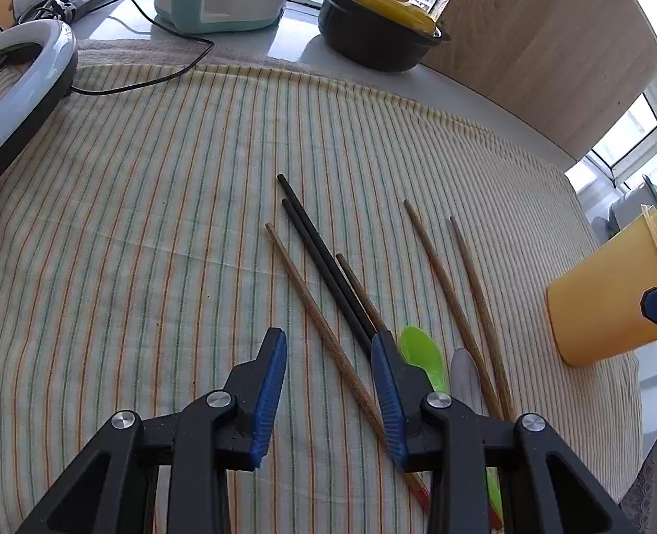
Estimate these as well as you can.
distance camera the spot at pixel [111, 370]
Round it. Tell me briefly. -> 12 centimetres or so.
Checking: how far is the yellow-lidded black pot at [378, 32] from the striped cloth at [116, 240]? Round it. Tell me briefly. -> Looks like 34 centimetres.
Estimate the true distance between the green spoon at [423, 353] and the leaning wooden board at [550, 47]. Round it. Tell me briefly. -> The distance is about 59 centimetres.
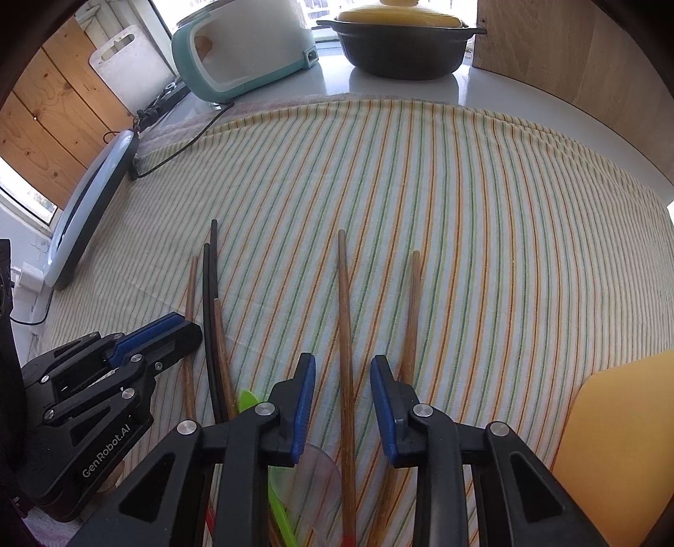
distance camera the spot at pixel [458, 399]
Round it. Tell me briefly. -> 11 centimetres or so.
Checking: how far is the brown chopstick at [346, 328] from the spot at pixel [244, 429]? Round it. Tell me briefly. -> Looks like 8 centimetres.
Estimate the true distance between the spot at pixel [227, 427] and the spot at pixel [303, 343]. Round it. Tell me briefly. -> The distance is about 7 centimetres.
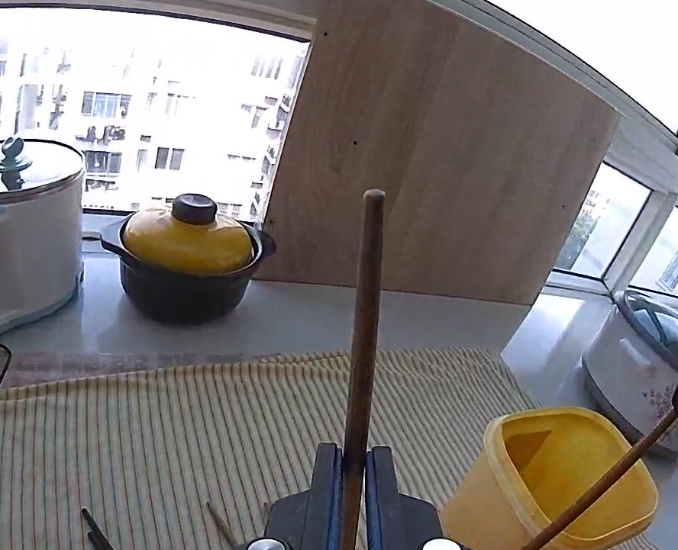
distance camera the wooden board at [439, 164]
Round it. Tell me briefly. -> 63 centimetres or so.
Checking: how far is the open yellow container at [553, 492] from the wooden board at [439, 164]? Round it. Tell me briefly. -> Looks like 44 centimetres.
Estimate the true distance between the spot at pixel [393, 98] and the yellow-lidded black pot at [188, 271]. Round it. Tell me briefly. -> The distance is about 32 centimetres.
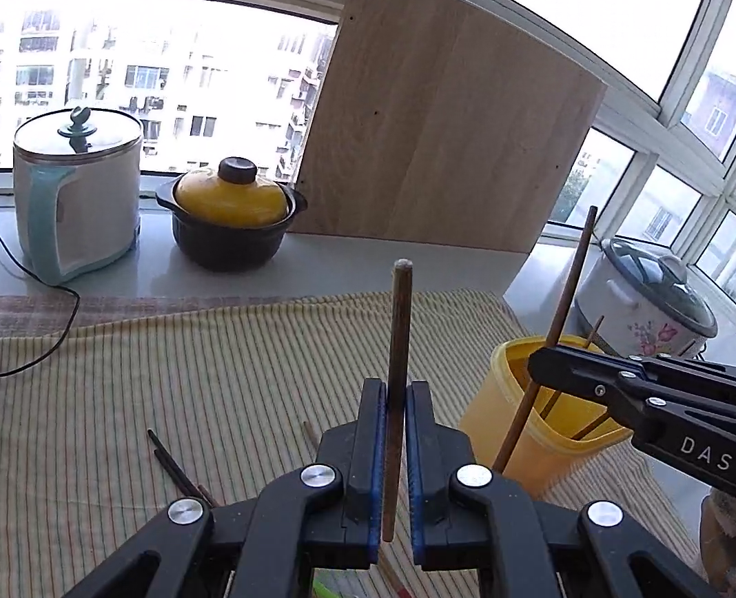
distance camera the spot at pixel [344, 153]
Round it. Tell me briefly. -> 58 centimetres or so.
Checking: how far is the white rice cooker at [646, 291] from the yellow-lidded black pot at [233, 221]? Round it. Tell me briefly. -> Looks like 59 centimetres.
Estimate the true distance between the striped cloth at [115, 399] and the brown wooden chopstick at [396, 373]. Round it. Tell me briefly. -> The distance is about 32 centimetres.
